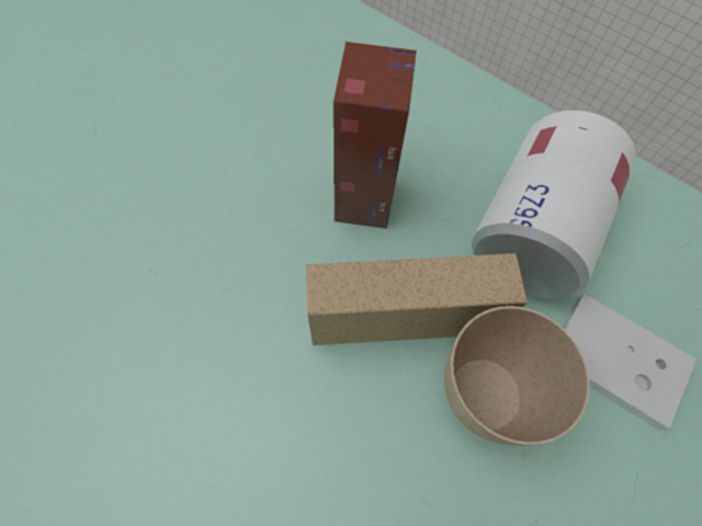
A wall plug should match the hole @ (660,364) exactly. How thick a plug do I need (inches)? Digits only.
0.3
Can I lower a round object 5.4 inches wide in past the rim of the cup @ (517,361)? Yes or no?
no
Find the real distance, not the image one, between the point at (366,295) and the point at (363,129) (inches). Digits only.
3.6
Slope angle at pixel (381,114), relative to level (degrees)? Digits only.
90
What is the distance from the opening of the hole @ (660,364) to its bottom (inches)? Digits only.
0.3
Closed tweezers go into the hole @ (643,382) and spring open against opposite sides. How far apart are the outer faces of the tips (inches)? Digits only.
0.4
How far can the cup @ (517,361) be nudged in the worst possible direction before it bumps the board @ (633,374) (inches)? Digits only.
0.9
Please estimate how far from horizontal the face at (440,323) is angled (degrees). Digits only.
90
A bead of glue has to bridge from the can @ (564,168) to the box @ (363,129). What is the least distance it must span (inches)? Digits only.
2.3
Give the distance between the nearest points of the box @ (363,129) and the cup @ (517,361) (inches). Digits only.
3.8
